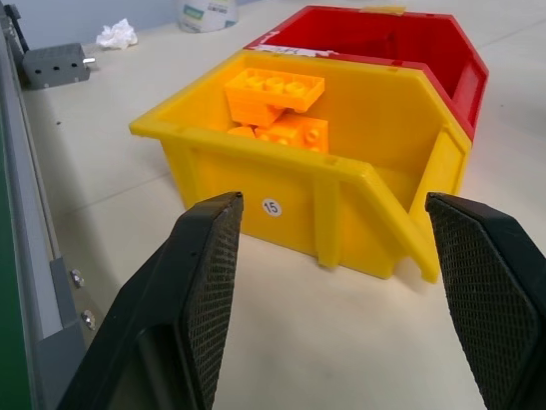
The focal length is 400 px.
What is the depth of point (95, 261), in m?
0.236
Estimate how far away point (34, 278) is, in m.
0.129
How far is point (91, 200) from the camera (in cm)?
28.4
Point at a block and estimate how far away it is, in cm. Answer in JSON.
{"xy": [279, 90], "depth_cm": 26.3}
